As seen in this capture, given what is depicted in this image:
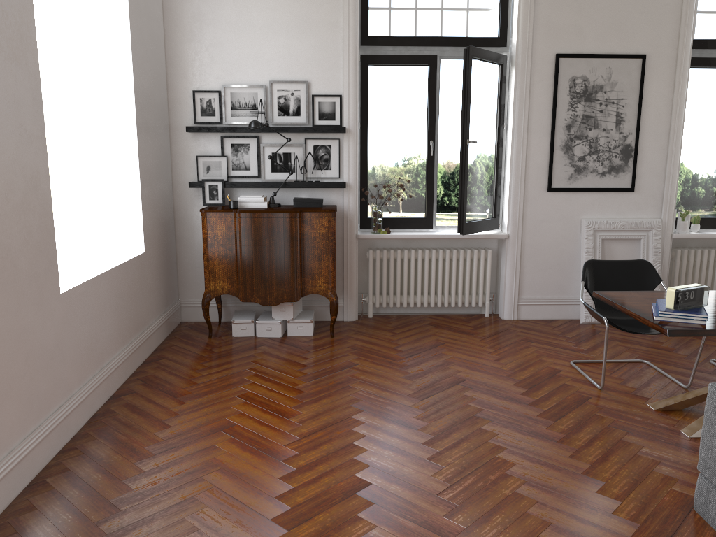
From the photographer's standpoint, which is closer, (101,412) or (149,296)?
(101,412)

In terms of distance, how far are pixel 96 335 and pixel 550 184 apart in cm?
444

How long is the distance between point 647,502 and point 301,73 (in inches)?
184

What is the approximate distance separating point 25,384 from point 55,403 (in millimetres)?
381

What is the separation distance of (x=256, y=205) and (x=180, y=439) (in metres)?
2.61

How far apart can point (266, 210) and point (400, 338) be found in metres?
1.71

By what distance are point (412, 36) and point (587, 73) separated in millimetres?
1751

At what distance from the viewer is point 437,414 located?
13.4ft

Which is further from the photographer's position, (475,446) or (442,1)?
(442,1)

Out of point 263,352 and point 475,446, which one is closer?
point 475,446

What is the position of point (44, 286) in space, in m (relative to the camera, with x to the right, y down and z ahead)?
(-1.74, 0.02, 3.43)

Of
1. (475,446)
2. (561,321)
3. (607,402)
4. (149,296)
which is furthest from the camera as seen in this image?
(561,321)

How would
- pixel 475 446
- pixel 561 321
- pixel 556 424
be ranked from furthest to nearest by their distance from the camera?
pixel 561 321
pixel 556 424
pixel 475 446

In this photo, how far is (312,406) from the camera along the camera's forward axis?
4.23m

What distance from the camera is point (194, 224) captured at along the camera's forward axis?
621 centimetres

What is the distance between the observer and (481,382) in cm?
468

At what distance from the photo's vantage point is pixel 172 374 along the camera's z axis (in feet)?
15.9

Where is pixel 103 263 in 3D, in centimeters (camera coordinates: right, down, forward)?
(-191, -14, 465)

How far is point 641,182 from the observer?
6288 millimetres

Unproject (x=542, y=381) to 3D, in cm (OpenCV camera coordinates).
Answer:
(140, 76, 472)

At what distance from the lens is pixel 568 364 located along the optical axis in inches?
201

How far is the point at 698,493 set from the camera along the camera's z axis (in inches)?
117

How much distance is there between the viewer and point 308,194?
20.3 feet
